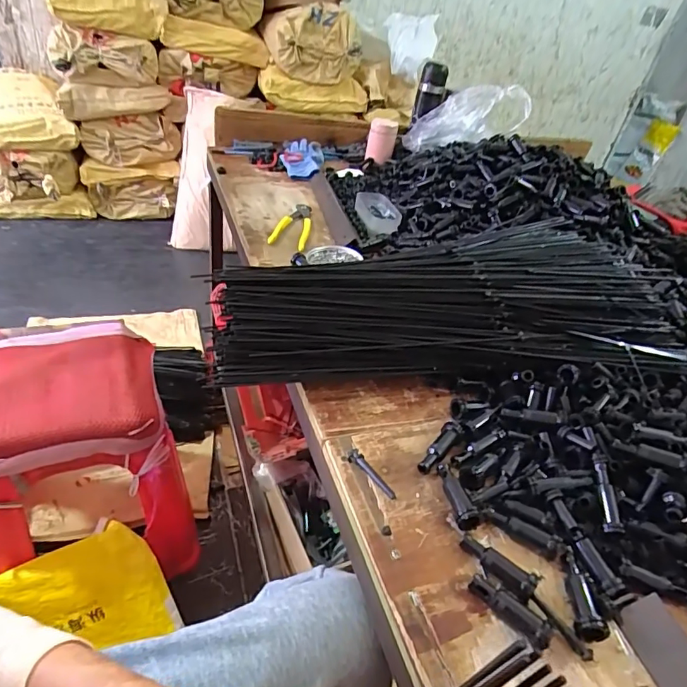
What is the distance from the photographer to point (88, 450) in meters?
0.785

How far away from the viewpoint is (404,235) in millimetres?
854

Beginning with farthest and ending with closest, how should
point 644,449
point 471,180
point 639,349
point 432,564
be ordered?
point 471,180 → point 639,349 → point 644,449 → point 432,564

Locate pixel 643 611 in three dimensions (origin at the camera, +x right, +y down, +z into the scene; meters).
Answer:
(0.240, 0.214, 0.386)

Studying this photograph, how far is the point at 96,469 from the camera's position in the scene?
121.1 centimetres

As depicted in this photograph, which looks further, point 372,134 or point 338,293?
point 372,134

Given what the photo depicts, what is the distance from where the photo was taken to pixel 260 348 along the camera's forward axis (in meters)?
0.515

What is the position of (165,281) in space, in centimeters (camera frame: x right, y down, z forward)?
(-67.2, -23.2, 182.0)

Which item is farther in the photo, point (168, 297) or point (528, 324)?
point (168, 297)

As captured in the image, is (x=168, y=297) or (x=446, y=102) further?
(x=168, y=297)

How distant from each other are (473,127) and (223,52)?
4.670 feet

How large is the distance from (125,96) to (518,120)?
1.614 metres

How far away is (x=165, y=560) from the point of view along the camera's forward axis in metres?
1.013

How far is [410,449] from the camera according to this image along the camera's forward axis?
49.7cm

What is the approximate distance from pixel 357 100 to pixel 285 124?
1057mm

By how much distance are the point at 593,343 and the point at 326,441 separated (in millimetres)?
339

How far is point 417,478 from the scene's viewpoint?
471 millimetres

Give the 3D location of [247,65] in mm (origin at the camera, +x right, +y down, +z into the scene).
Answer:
(-412, -1186, 2065)

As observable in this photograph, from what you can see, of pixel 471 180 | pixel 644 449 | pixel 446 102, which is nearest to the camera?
pixel 644 449

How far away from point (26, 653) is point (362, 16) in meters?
2.819

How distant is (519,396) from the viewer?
527mm

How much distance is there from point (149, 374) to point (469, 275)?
1.980ft

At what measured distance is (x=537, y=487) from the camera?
445 millimetres
